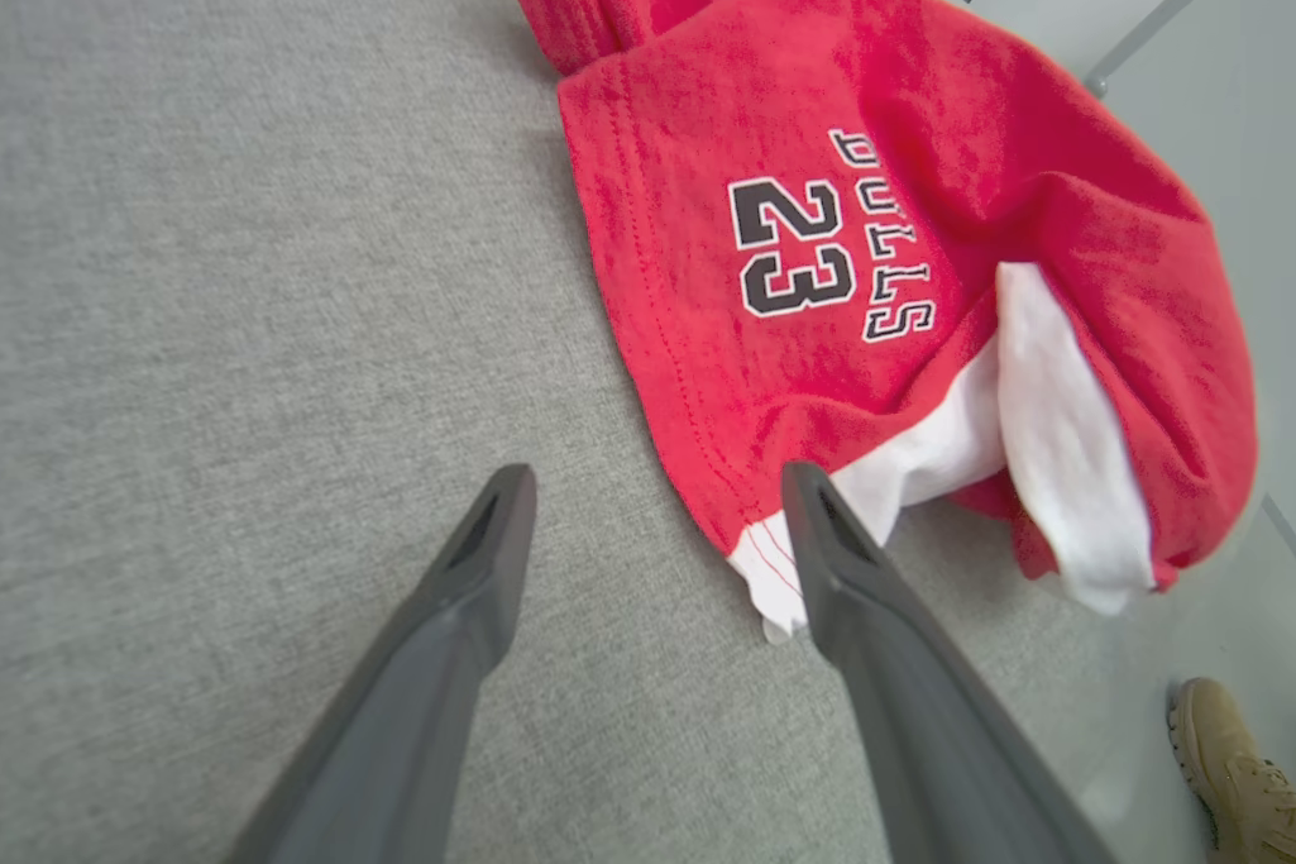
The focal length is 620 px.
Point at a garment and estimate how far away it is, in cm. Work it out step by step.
Location: (907, 254)
Endpoints: (617, 338), (1173, 178)
Size in pixels = √((1173 - 617)² + (338 - 178)²) = 579 px
Actual size ≈ 15.6 cm
Depth = focal length × actual size / size in pixels = 620 × 15.6 / 579 = 16.7 cm
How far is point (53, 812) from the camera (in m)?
0.087
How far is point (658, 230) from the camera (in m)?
0.164
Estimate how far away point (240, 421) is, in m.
0.117
